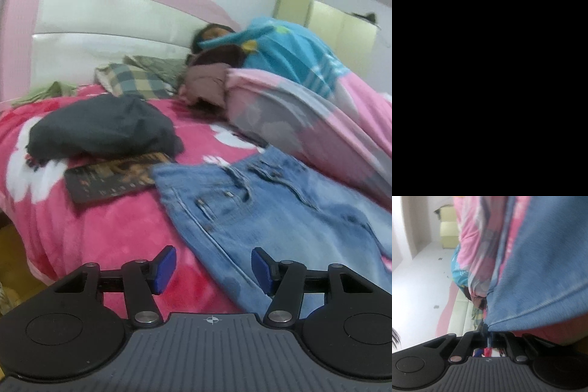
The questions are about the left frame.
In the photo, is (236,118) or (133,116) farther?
(236,118)

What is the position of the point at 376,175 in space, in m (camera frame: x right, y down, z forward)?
(0.412, -0.050, 0.396)

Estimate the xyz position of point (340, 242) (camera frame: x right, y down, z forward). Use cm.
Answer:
(18.1, 5.8, 23.7)

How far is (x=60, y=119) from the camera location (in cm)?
28.5

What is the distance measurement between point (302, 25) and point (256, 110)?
2017 millimetres

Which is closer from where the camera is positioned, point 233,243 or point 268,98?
point 233,243

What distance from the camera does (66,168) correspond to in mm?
274

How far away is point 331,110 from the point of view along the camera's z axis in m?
0.424

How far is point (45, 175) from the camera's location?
0.260 metres

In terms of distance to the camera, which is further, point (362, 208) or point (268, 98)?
point (268, 98)

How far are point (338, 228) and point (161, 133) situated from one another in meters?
0.292

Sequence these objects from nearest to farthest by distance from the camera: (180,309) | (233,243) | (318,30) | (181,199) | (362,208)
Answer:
(180,309) → (233,243) → (181,199) → (362,208) → (318,30)

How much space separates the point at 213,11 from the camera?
3.365ft

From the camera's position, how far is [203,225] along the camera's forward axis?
8.82 inches

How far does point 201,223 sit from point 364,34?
2.488 m

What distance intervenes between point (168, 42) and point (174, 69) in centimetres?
26.7

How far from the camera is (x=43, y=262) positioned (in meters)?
0.254

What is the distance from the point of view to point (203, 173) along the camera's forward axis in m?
0.293

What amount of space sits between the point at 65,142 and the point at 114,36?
0.671m

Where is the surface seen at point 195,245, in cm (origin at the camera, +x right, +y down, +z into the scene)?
(-0.1, 4.5, 20.2)

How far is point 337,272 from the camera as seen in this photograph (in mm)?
79

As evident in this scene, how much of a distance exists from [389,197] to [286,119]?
32.5 cm

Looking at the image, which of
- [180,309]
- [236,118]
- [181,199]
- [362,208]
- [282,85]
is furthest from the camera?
[236,118]
